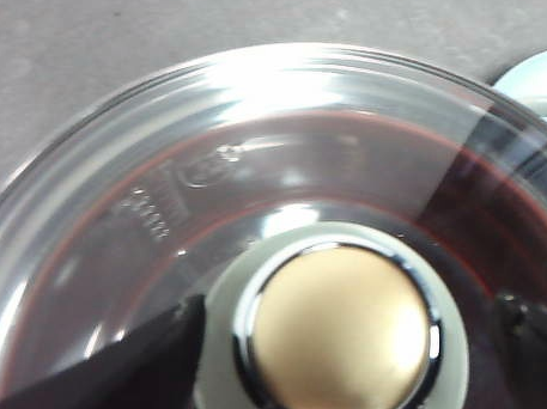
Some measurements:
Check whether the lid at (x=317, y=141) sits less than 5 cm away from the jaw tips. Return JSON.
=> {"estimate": false}
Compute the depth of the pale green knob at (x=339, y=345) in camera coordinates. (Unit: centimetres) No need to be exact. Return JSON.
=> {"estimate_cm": 11}
